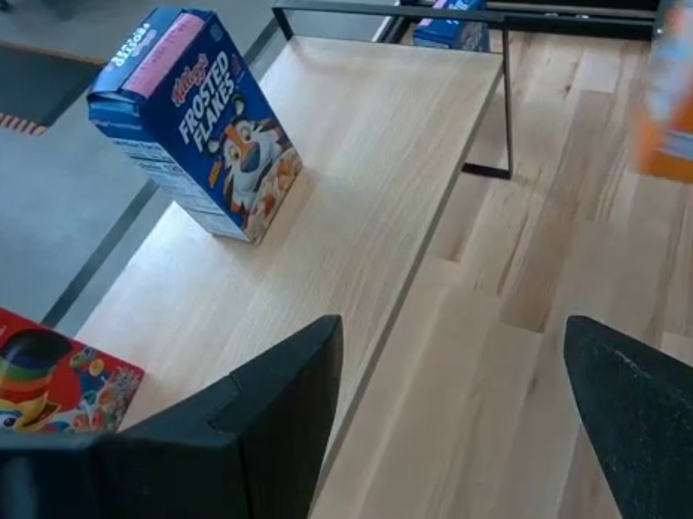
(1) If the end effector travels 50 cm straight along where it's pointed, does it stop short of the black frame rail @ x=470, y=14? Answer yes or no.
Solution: No.
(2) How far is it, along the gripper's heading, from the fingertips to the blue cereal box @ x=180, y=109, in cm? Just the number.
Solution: 15.0
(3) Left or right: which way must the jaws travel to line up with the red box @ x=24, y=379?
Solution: left
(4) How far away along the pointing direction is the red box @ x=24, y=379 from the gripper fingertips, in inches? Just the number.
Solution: 3.5
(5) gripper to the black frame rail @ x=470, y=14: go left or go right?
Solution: right
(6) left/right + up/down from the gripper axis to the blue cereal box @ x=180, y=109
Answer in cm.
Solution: left 12.7, then up 4.2
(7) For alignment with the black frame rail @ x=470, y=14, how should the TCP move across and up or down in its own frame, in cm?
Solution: right 3.3, then up 10.8
